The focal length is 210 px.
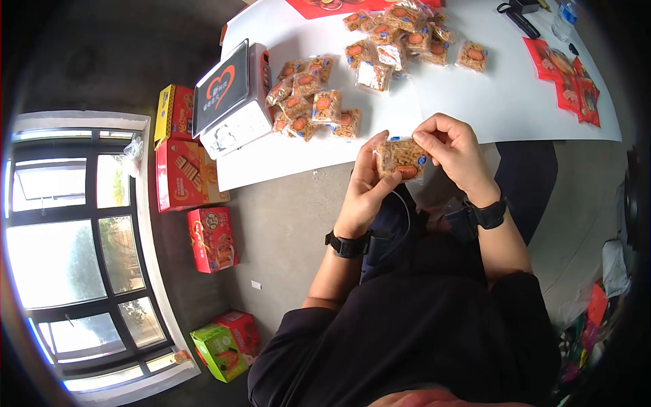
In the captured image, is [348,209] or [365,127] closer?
[348,209]

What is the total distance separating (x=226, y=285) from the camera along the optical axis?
4.478 feet

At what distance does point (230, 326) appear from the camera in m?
1.20

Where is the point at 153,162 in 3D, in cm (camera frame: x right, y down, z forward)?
(-117.2, -24.9, 105.8)

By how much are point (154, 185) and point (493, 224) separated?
1627 millimetres

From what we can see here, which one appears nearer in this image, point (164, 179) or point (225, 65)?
point (225, 65)

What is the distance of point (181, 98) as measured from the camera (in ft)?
3.53

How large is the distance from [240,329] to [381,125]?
154.5 centimetres

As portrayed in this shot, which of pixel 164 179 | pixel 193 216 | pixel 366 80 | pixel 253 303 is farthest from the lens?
pixel 253 303

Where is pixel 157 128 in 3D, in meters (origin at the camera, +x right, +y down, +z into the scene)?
(-1.095, -0.460, 0.984)

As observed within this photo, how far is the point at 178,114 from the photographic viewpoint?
1060 mm

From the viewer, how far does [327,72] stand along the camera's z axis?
0.48m

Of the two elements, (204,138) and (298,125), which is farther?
(204,138)

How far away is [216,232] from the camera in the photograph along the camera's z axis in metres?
1.26

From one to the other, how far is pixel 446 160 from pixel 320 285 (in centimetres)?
29.1

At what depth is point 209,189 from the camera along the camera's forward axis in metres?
1.24

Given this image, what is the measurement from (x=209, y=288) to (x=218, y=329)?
33.1cm

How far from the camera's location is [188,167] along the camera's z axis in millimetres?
1100

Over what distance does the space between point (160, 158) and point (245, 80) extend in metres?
0.94

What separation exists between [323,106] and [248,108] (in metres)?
0.24

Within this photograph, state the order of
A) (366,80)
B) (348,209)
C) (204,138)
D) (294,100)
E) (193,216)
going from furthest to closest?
(193,216) → (204,138) → (294,100) → (366,80) → (348,209)

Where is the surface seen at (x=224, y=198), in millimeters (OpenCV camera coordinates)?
(-711, 0, 1363)

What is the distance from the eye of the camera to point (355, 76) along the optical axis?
1.496 ft
